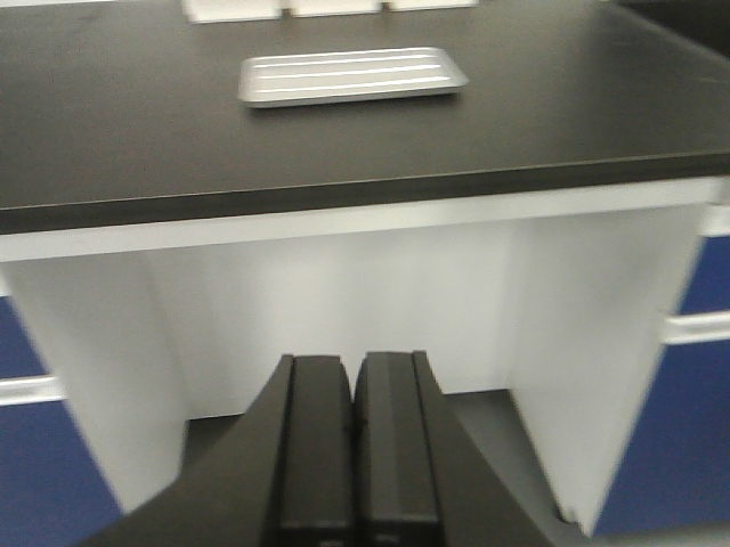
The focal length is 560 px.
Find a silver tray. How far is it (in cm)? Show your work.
Location: (288, 80)
Edge pixels: (240, 83), (458, 70)
Size in pixels = √((458 - 240)² + (83 - 70)²) = 218 px
Real size ≈ 25.9 cm
Distance = focal length · real size / size in pixels = 560 · 25.9 / 218 = 66.5 cm
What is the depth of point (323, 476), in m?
0.09
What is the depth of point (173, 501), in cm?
7.1
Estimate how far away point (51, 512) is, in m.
0.73
